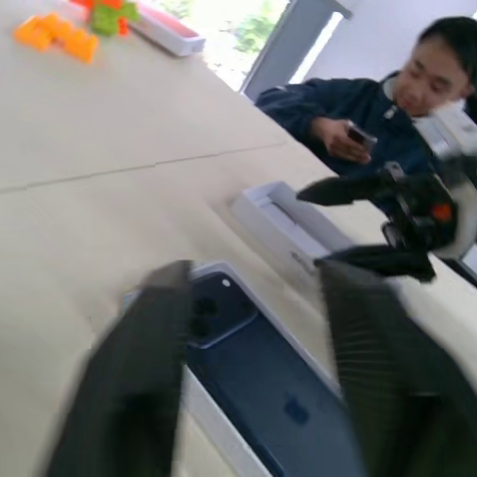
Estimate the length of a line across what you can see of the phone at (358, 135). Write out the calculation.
Real span ≈ 6.4 cm
Edges: (349, 129), (374, 146)
Apparent span = √((374 − 349)² + (146 − 129)²) = 30 px
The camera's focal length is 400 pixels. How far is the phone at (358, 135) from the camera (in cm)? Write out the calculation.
Distance = focal length × real span / apparent span = 400 × 6.4 / 30 = 85.3 cm
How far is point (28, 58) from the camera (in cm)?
41.9
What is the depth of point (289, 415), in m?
0.229
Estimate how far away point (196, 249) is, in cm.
32.6
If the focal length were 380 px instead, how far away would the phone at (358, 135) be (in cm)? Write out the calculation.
Distance = focal length × real span / apparent span = 380 × 6.4 / 30 = 81.1 cm
